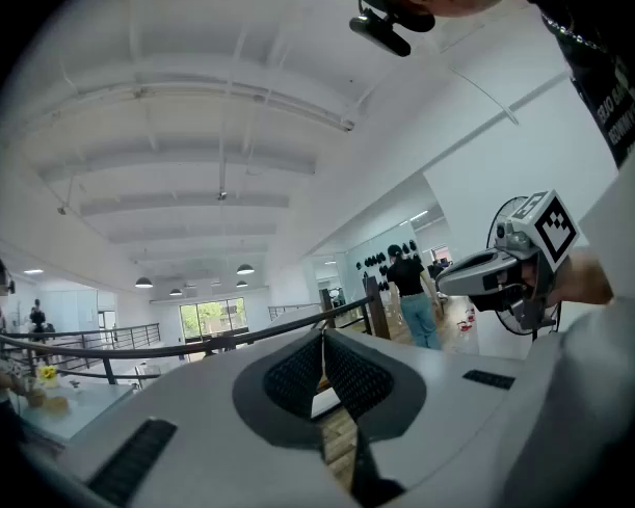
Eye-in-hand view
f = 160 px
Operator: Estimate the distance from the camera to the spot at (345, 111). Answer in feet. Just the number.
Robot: 5.5
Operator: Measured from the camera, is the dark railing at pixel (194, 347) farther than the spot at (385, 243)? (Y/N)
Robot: N
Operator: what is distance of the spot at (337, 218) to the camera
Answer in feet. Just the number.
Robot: 8.5
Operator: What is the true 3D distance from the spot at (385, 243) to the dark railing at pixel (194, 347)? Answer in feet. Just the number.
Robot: 13.8
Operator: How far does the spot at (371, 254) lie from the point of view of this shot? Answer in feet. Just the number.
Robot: 14.4
